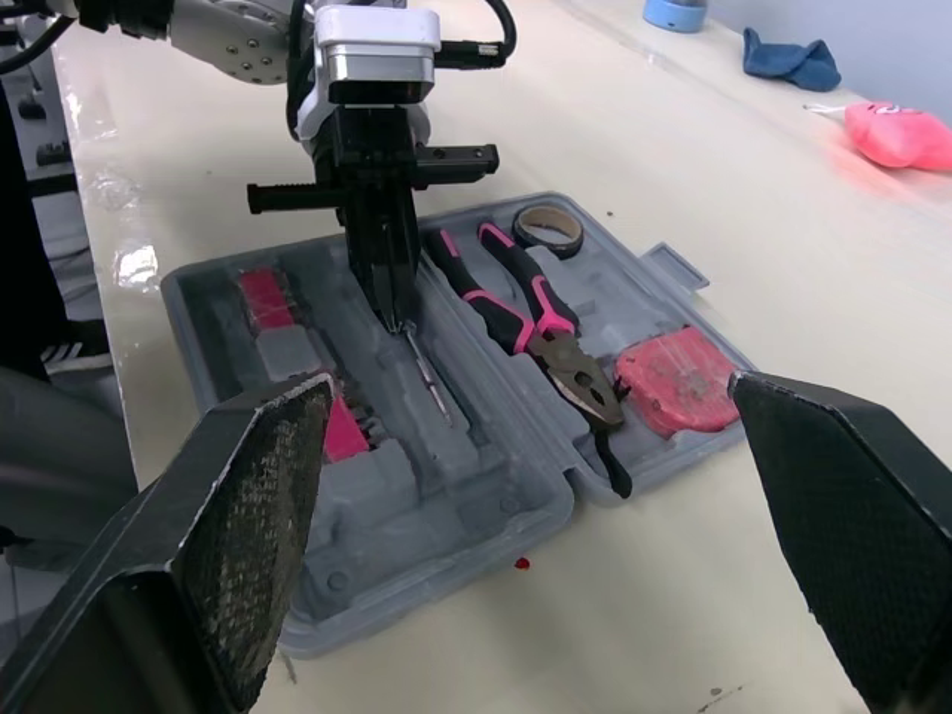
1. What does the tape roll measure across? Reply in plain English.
A grasp on the tape roll requires a jaw opening of about 4.3 centimeters.
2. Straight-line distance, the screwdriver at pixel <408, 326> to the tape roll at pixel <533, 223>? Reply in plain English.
The actual distance between the screwdriver at pixel <408, 326> and the tape roll at pixel <533, 223> is close to 12.0 centimeters.
